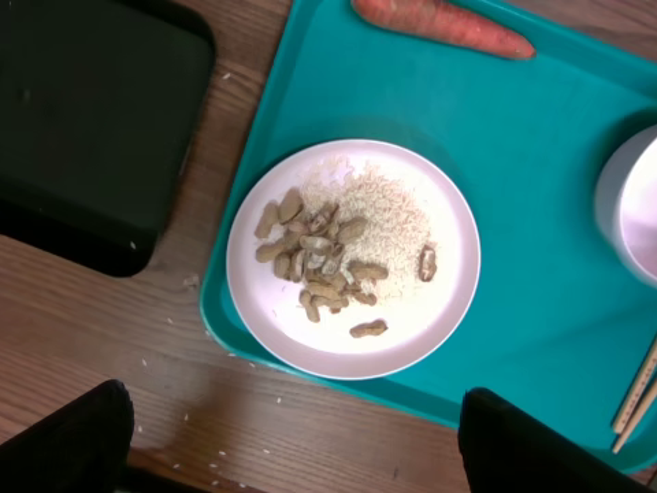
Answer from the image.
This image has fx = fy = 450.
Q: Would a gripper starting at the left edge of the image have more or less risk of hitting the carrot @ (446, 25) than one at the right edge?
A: Less
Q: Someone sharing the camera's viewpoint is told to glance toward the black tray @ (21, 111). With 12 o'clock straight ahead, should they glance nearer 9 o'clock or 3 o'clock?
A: 9 o'clock
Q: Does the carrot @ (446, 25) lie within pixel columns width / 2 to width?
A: Yes
